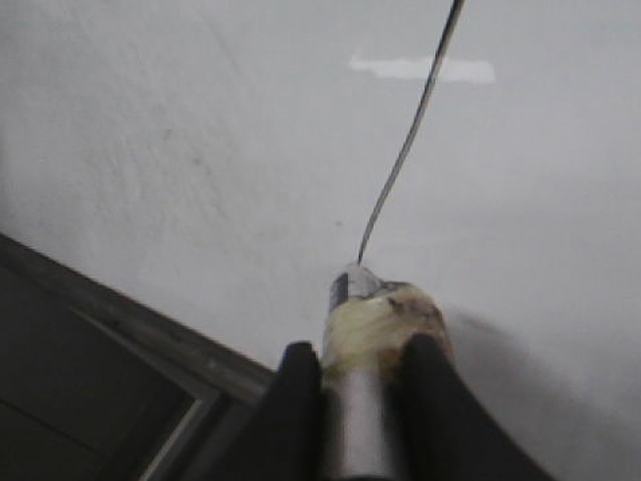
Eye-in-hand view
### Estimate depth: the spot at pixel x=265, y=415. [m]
It's roughly 0.09 meters from the lens.

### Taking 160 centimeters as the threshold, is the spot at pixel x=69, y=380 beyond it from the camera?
no

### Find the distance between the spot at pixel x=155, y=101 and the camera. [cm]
Its depth is about 27 centimeters.

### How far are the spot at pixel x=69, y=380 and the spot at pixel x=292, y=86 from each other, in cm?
That's roughly 109 centimeters.

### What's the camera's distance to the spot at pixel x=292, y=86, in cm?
It's 22 centimeters away.

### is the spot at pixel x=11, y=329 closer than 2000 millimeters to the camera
yes

